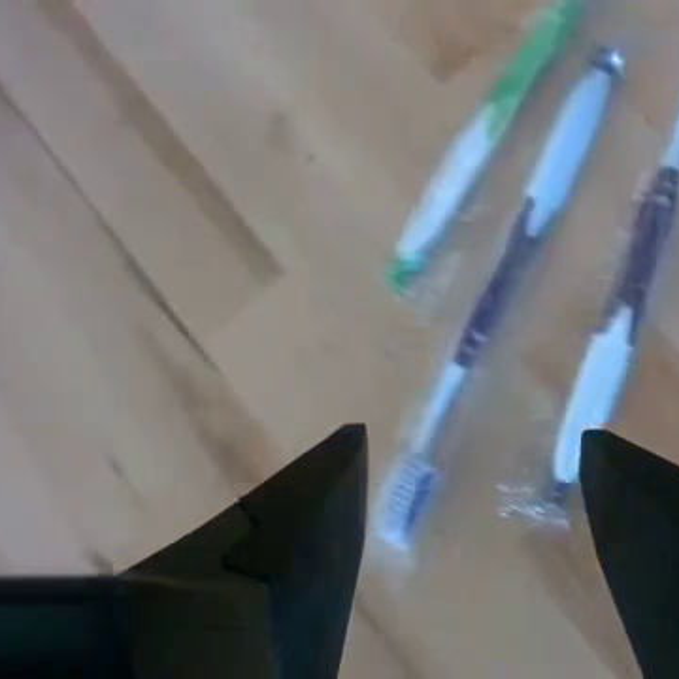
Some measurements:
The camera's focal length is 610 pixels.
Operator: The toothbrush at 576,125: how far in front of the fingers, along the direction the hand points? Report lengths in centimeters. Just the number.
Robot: 12.8
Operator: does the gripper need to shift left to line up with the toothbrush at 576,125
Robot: Nope
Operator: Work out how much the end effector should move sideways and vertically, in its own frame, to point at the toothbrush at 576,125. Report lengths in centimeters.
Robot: 4.3 to the right / 5.5 up
